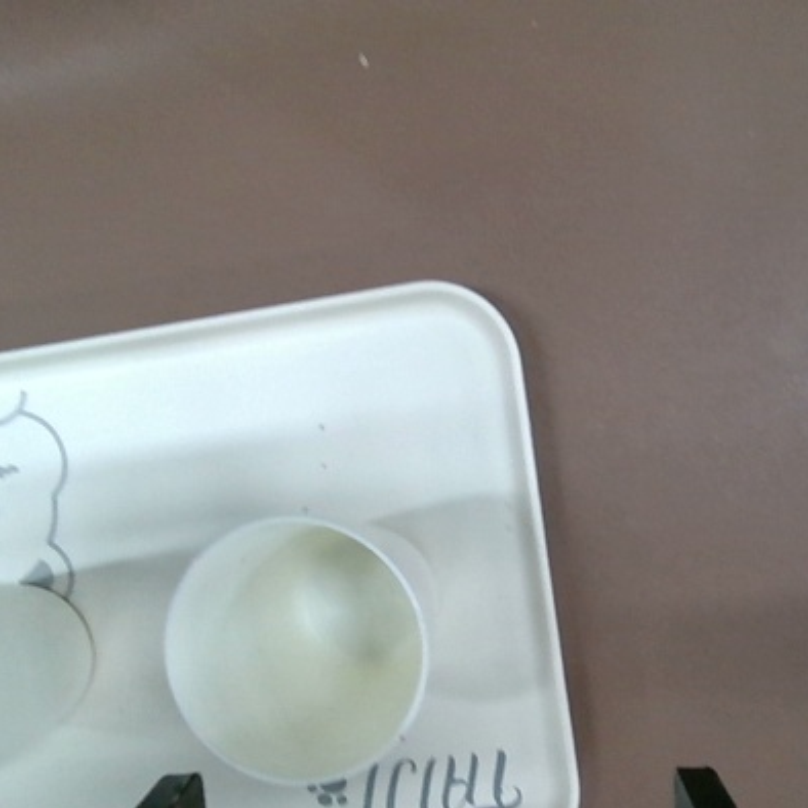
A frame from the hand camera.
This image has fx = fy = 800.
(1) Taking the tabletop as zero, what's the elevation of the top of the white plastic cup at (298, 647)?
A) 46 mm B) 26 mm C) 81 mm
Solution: C
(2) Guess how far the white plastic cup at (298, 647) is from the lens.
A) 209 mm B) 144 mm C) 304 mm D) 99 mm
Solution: C
